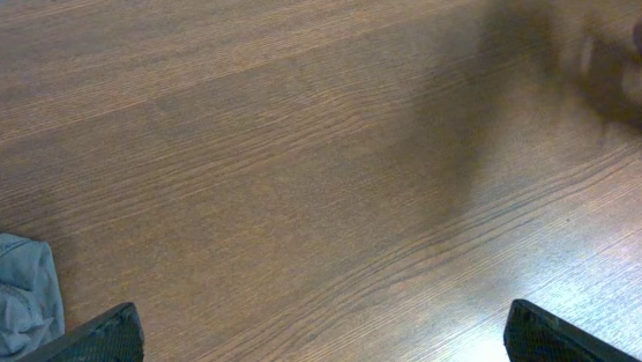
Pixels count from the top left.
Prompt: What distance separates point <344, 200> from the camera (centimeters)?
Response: About 38.1cm

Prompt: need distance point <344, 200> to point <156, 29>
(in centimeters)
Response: About 26.2cm

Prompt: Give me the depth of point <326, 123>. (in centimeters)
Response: About 40.0cm

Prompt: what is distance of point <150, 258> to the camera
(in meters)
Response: About 0.334m

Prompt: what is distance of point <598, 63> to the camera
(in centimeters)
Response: About 49.8cm

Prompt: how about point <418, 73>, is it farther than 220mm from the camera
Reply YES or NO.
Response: YES

